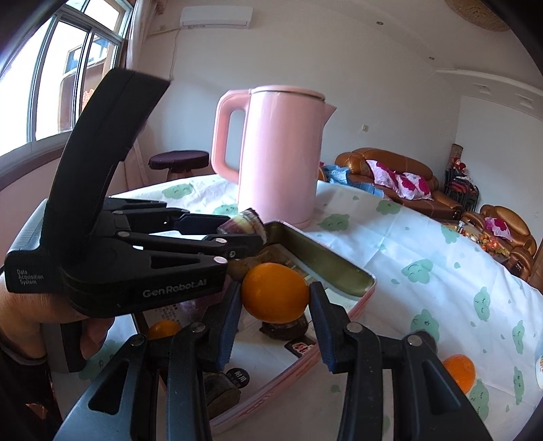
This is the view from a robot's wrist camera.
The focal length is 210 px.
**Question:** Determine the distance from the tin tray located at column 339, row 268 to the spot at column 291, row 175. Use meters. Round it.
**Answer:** Around 0.16 meters, point to point.

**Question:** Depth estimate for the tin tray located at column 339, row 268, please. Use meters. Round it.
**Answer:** I'd estimate 0.22 meters.

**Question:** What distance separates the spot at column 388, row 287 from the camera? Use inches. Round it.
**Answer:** 9 inches from the camera.

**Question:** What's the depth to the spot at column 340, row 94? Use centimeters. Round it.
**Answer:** Roughly 213 centimeters.

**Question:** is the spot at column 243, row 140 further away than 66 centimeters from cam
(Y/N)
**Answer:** N

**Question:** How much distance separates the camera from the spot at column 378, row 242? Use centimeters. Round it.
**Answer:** Maybe 33 centimeters.

